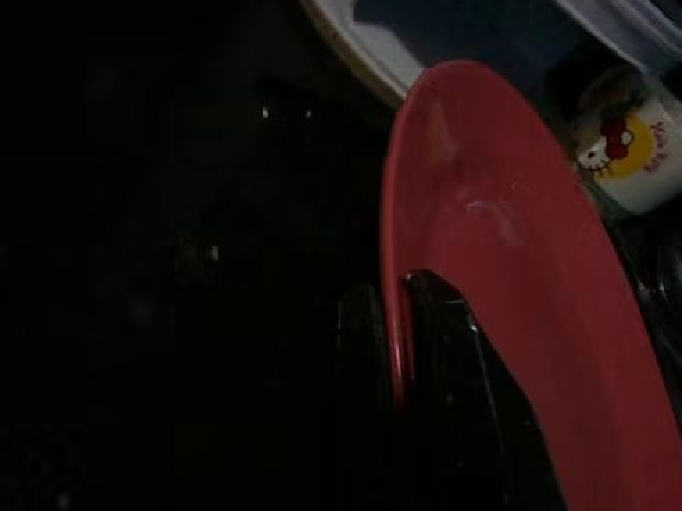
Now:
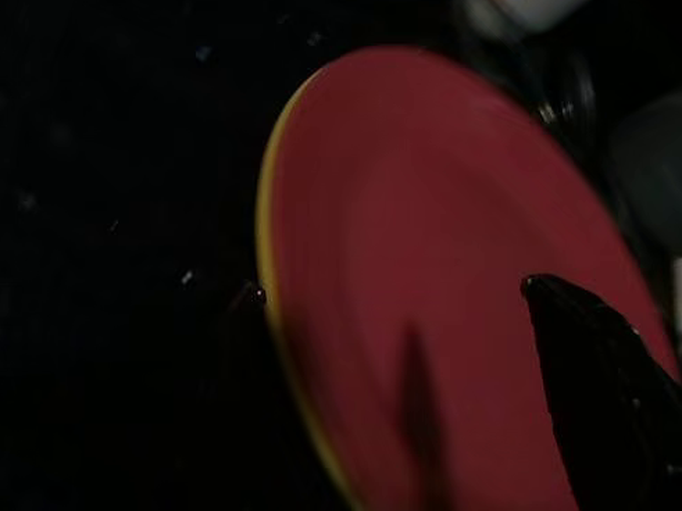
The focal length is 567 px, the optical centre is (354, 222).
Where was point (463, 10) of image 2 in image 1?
hidden
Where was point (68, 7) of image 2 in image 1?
[266, 184]
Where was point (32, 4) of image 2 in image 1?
[243, 181]
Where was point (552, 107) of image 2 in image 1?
[646, 286]
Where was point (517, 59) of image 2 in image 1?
[613, 238]
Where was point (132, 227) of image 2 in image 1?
[301, 363]
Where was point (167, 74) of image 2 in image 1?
[330, 239]
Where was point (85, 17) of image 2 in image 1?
[276, 191]
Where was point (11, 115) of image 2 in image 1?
[225, 265]
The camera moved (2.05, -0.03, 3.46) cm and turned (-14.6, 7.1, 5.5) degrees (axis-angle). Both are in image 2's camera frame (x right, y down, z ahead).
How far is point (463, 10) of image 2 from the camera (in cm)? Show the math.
Match in image 1: hidden, so can't triangulate
Estimated depth ≈ 33.5 cm
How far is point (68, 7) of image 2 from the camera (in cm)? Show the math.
Match in image 1: (266, 184)
Lens distortion: small
With the camera's turn undone = (266, 184) rotated by (14.6, -7.1, -5.5) degrees = (175, 43)
Parallax in x = 175 - 68 = 107 px
Pixels from centre = 175 - 354 = -179 px
Depth = (focal length × move right - pixels from centre × move ahead) / parallax = (567 × 2.05 - (-179) × 3.46) / 107 = (1162.35 - (-619.34)) / 107 = 1781.69 / 107 = 16.7 cm
